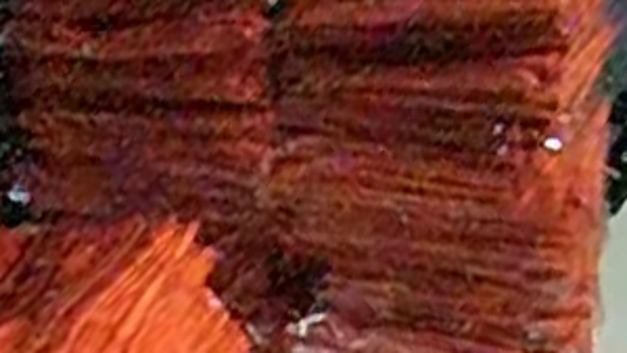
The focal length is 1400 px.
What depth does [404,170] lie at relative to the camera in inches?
24.74

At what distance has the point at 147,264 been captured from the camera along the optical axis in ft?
1.987

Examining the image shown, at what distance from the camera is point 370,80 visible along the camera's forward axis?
0.623 m

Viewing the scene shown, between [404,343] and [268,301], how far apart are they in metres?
0.067

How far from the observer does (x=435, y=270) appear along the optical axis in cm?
64.2

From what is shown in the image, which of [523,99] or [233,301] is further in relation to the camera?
[233,301]

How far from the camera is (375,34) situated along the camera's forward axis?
2.017ft

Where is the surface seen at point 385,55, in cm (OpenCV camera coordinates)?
(3.2, -5.3, 61.6)

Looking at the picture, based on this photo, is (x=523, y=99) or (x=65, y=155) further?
(x=65, y=155)

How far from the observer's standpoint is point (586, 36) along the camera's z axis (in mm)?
612

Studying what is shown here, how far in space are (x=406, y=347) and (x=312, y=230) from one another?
7.2 centimetres

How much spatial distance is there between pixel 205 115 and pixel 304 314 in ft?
0.342

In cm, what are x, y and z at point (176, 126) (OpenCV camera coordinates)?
(-6.3, -2.3, 65.4)

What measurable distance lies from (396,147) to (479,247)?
5.9 cm

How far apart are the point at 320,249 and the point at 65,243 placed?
11.5cm

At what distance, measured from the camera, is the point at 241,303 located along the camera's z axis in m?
0.671

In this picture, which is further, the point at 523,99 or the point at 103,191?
the point at 103,191

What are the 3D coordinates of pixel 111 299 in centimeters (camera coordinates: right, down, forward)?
(-8.1, 5.0, 58.1)

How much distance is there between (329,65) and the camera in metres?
0.625

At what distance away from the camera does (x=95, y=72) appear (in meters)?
0.657

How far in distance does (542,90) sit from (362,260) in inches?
4.58
